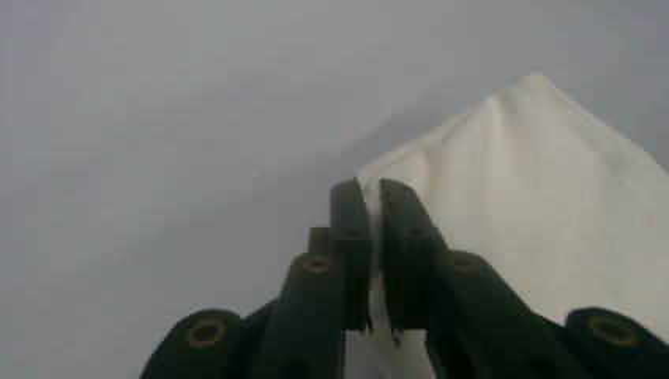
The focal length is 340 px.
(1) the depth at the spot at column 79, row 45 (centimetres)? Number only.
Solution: 19.8
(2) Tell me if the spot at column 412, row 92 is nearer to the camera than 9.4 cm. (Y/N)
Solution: N
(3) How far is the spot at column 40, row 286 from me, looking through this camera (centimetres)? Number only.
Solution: 13.9
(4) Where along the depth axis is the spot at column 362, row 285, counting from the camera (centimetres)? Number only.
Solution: 7.9
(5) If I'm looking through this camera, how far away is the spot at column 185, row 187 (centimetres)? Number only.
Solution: 16.8
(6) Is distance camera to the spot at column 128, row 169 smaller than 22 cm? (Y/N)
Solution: Y
